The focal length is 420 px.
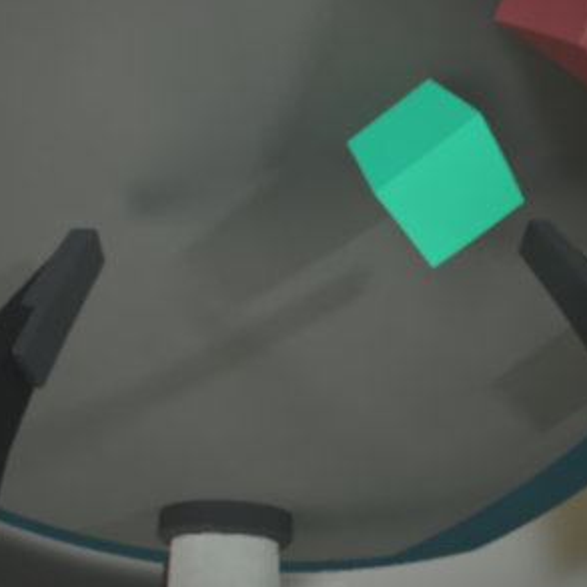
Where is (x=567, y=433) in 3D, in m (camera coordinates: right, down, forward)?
(0.188, 0.107, 0.238)

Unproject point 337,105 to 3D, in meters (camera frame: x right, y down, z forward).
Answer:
(0.010, -0.040, 0.082)

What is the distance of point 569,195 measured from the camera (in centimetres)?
10.4

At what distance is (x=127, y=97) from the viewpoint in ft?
0.249

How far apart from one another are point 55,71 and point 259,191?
0.181 ft

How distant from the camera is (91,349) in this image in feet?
0.426

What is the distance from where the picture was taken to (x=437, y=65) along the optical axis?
7.7 cm

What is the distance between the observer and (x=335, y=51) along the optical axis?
0.074 m

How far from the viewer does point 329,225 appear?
4.05 inches

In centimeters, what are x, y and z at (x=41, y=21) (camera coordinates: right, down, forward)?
(-5.3, -5.4, 6.1)

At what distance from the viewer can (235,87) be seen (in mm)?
77

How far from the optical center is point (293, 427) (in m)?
0.170

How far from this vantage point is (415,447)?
200 mm
